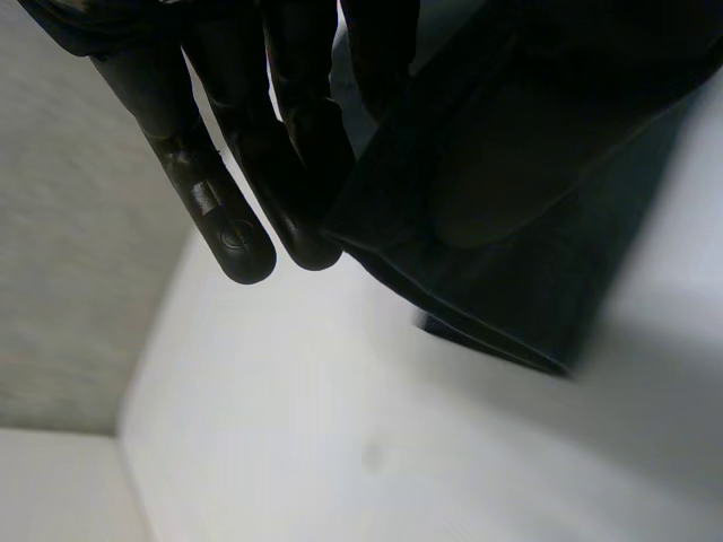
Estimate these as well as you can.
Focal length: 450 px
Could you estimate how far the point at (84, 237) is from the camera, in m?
0.665 m

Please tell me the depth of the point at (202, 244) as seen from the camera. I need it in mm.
703 mm

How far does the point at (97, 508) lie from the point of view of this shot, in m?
0.536 m

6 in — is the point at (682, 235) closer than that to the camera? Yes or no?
No

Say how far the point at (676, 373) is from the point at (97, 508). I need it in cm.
62.3 cm

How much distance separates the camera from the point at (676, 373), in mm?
195 mm

